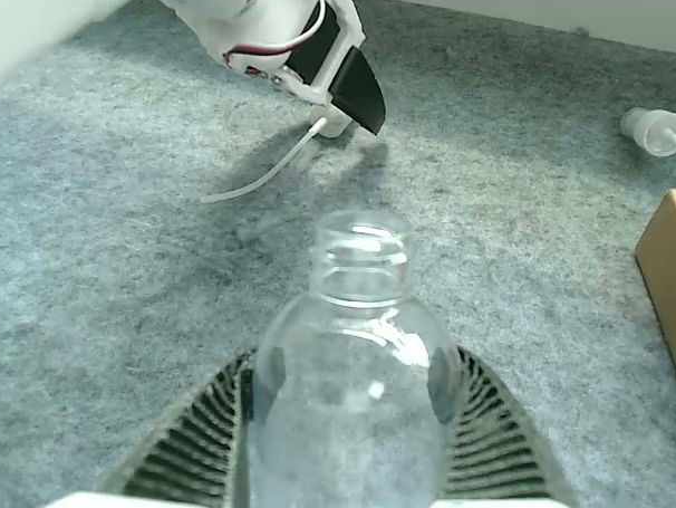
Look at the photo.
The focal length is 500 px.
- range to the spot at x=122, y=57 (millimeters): 364
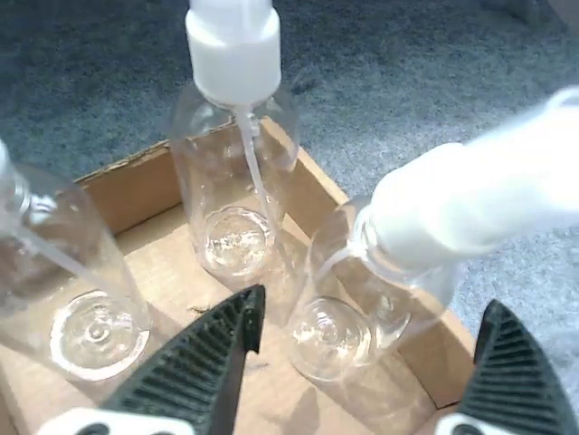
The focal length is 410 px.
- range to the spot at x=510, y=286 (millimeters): 213
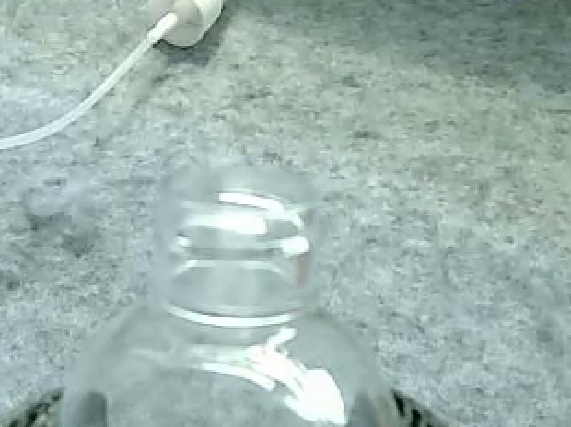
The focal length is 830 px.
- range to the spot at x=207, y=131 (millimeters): 277
